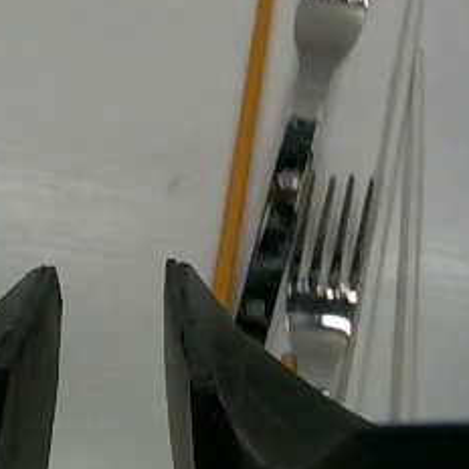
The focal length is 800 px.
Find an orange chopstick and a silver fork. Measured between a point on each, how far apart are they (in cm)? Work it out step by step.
Orange chopstick: at (237, 195), depth: about 29.0 cm
Silver fork: at (322, 310), depth: about 28.4 cm
Difference in the image plane: about 5.0 cm
Depth difference = 29.0 - 28.4 = 0.6 cm
Total distance = sqrt(difference in the image plane^2 + depth difference^2) = sqrt(5.0^2 + 0.6^2) = 5.0 cm
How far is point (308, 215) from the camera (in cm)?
28.6
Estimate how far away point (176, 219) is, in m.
0.30
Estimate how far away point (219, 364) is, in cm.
9.3
